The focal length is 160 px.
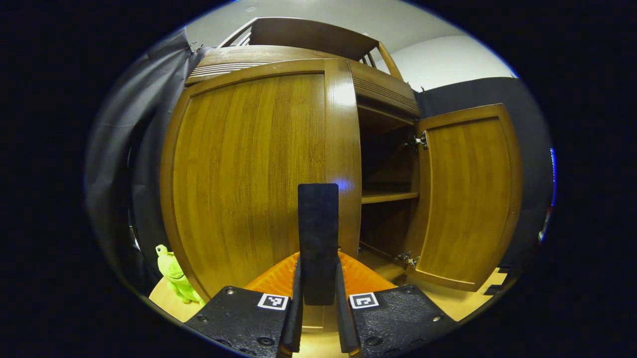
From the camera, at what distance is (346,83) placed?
0.518 ft

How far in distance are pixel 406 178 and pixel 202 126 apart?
463 millimetres

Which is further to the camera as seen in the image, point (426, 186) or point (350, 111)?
point (426, 186)

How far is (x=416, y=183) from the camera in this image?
1.191 feet

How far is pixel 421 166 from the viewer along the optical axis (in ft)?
1.120

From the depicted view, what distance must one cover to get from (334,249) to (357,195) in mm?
64

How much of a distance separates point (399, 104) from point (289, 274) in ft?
1.197

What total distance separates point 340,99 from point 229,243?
0.672 feet

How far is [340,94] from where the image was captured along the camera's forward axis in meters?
0.155

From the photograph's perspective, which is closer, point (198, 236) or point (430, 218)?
point (198, 236)

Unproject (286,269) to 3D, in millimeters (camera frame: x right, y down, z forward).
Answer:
(-22, 70, 94)

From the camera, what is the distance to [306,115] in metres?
0.149

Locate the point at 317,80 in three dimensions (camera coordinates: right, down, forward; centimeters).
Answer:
(-0.1, -13.9, 15.6)

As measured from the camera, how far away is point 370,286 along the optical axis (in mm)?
69

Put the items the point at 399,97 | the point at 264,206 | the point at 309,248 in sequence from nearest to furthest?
the point at 309,248, the point at 264,206, the point at 399,97

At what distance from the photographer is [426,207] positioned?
0.324 metres

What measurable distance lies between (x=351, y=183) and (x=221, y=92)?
187 millimetres

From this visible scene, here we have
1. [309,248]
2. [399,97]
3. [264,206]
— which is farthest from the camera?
[399,97]

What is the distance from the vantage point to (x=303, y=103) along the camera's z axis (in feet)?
0.491

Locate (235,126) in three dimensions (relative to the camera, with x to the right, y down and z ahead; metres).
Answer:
(-0.082, -0.062, 0.133)

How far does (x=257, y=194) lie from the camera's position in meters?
0.134

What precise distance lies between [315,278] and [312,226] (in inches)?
1.84

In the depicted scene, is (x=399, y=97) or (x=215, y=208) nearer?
(x=215, y=208)
